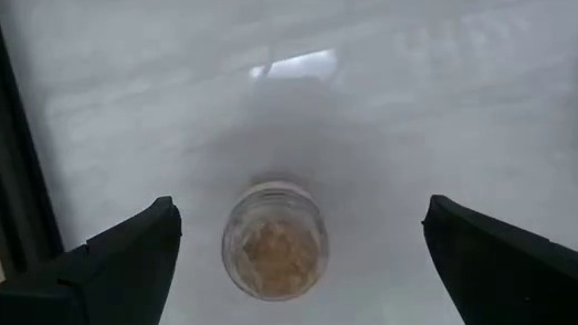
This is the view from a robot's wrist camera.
- Let me know the depth of pixel (55, 41). Give it in inches.
- 6.1in.
- I want to know how far pixel (70, 264) is from the camera. Give it in inches.
- 2.5in.
- How far away does pixel (177, 295) sit from the point where this was shot (inches)?
- 7.1in.
- distance pixel (79, 85) and pixel (50, 28)
Give it in inches.
- 1.1in.
- What's the depth to pixel (322, 159) (inches)?
- 6.8in.
- In this photo, does pixel (79, 85) lie less than 15in from the point the shot was taken from?
- Yes.
- please estimate depth for pixel (50, 28)
Give it in inches.
- 6.1in.
- Tell me the distance from the viewpoint to pixel (218, 33). Give it in inches.
- 6.3in.
